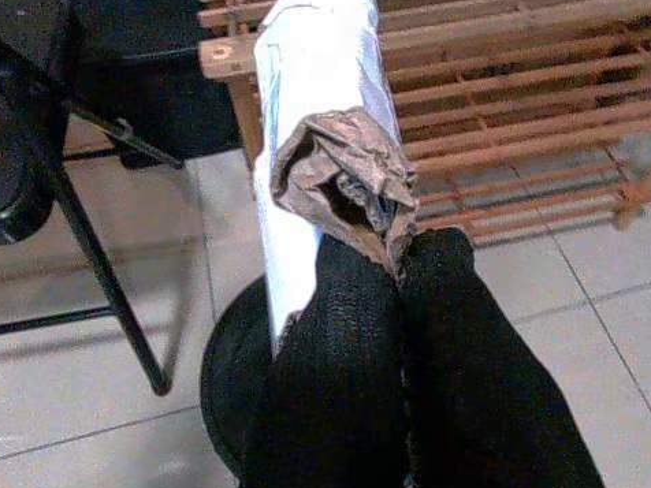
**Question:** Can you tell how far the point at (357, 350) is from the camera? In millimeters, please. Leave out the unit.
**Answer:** 65

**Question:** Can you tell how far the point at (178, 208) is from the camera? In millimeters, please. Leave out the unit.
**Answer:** 935

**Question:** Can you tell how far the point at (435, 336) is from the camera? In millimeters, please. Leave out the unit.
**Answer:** 66

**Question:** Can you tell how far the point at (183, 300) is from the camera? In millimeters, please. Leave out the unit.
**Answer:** 848

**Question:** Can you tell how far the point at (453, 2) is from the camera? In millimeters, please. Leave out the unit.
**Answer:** 476

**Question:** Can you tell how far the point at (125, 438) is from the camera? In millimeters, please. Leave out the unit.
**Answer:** 756

